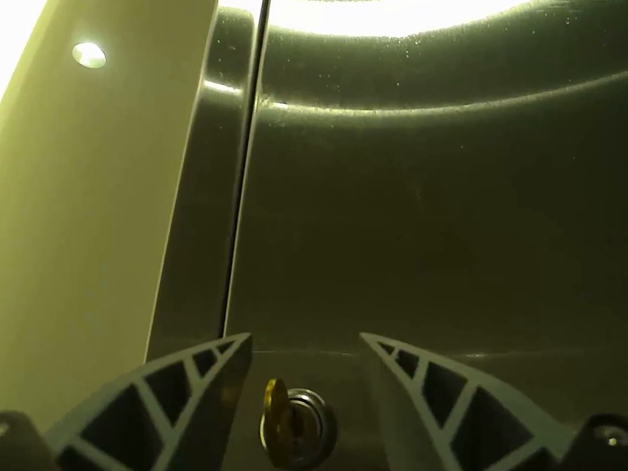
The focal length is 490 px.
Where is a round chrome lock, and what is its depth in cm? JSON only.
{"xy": [306, 423], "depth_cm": 13.5}
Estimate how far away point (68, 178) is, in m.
0.207
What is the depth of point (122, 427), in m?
0.082
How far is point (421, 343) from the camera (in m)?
0.140
